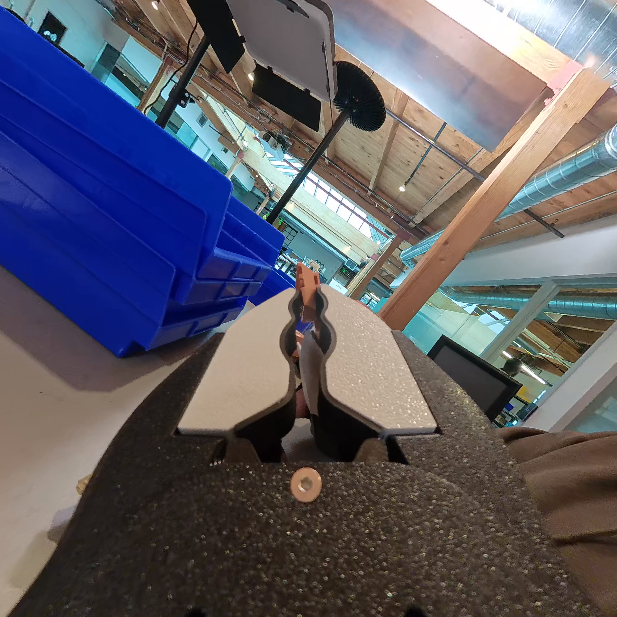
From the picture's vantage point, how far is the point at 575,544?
203mm

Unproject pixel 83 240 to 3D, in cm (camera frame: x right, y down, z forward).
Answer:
(-18.4, -5.6, 21.1)

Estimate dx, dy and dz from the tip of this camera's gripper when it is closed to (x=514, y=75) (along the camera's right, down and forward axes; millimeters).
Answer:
(1383, -1554, 1589)

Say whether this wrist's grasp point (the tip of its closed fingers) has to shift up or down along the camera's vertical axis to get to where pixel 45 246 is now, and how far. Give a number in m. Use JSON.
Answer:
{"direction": "up", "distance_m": 0.043}

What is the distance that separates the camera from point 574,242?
2720mm

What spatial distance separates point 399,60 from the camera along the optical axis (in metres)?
1.788

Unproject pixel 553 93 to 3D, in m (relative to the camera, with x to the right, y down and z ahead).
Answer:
(1.634, -1.433, 1.724)

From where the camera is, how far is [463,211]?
1.720m

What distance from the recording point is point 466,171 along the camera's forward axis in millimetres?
3391

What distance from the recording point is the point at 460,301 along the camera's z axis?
4.712 m

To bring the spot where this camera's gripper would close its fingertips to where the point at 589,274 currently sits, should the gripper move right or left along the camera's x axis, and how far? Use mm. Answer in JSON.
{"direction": "right", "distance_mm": 2448}

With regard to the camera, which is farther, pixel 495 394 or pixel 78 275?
pixel 495 394

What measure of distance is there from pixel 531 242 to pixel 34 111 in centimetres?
464.8

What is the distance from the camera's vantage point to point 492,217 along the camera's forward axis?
5.342ft

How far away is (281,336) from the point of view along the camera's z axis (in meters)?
0.093

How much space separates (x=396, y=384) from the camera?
74 millimetres

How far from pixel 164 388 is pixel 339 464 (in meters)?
0.052

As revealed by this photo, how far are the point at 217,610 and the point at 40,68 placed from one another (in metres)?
0.336

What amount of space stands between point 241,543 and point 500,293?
4.989 metres

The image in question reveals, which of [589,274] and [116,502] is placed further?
[589,274]

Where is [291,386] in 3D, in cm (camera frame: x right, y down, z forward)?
(-0.5, 2.2, 7.5)

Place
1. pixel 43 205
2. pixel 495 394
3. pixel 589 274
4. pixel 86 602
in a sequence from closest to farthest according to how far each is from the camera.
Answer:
pixel 86 602 → pixel 43 205 → pixel 495 394 → pixel 589 274

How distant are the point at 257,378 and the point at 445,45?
2631mm

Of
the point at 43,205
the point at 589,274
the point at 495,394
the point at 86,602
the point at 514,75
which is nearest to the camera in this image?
the point at 86,602

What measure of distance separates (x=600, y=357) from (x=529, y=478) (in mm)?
2292

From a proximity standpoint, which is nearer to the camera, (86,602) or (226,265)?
(86,602)

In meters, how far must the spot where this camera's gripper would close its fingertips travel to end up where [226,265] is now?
0.126
